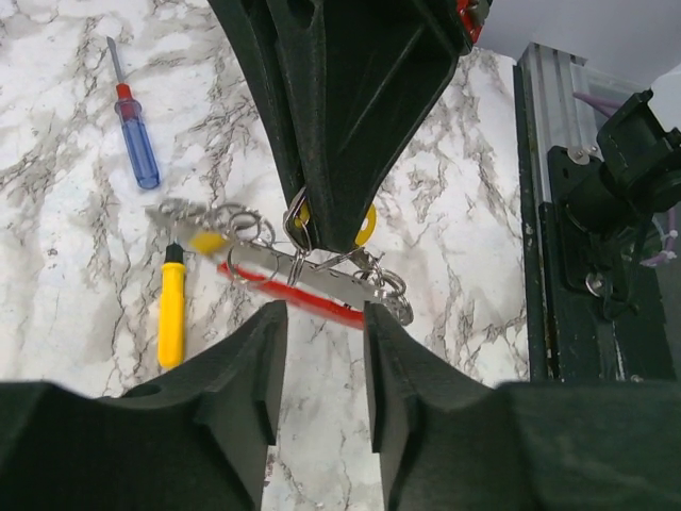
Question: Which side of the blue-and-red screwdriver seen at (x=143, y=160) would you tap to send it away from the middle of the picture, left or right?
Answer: Right.

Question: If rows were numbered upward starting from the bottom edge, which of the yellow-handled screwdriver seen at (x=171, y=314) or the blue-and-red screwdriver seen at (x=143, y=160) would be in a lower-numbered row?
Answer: The yellow-handled screwdriver.

